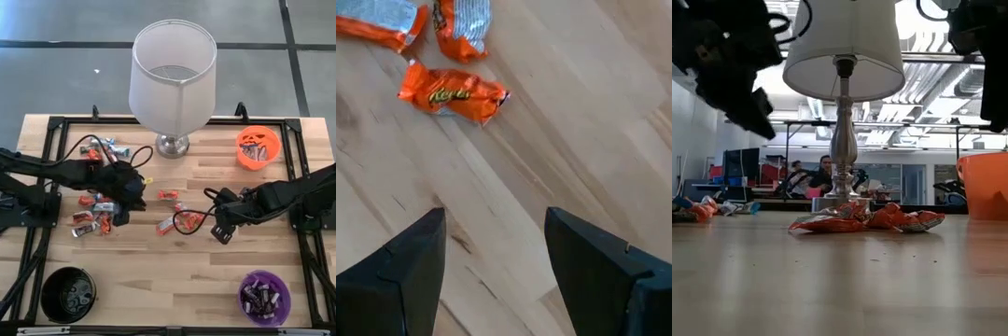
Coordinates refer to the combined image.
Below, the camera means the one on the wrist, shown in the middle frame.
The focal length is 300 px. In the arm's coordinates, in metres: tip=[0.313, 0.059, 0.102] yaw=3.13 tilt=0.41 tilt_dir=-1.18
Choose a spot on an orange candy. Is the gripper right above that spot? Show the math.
Orange candy: pixel (452, 93)
Going straight down, the gripper lands at: (513, 196)
Gap right in the image ≈ -0.040 m
Gap up in the image ≈ 0.071 m
Image right, in the arm's axes = (cos(yaw), sin(yaw)) = (cos(3.13), sin(3.13)) = (-1.000, 0.012)
Image up, in the arm's axes = (-sin(yaw), cos(yaw)) = (-0.012, -1.000)
Move = gap right × image right + gap up × image up = -0.040 × (-1.000, 0.012) + 0.071 × (-0.012, -1.000) = (0.039, -0.071) m
New position = tip + move = (0.313, 0.059) + (0.039, -0.071) = (0.352, -0.012) m
Distance to move = √(0.039² + (-0.071)²) = 0.081 m
Lined up (within 0.02 m)? 0.081 ≥ 0.02, so no
